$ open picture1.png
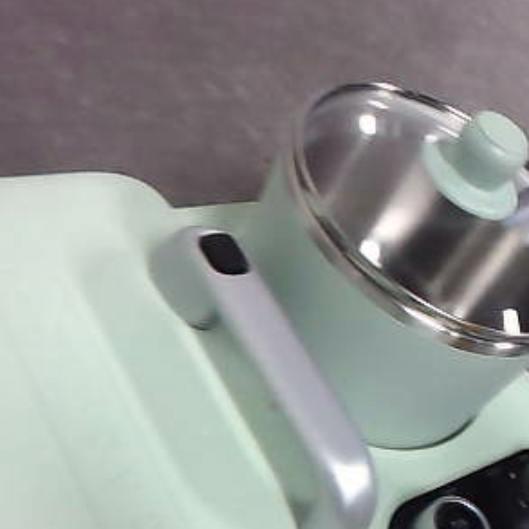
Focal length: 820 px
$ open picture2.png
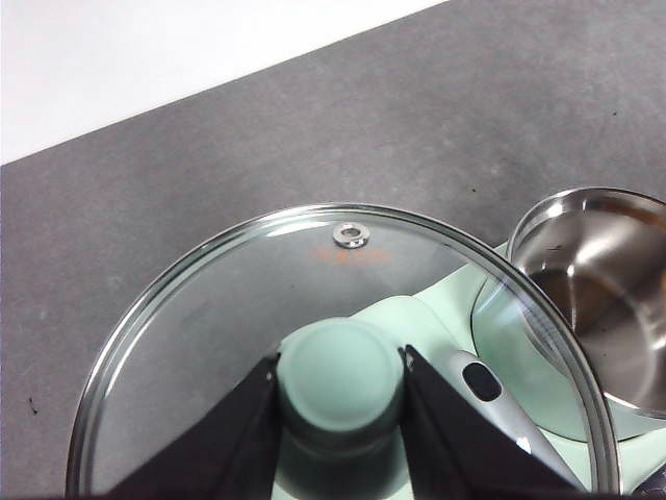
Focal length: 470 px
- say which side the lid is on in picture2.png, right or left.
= left
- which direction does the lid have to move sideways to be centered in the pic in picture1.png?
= left
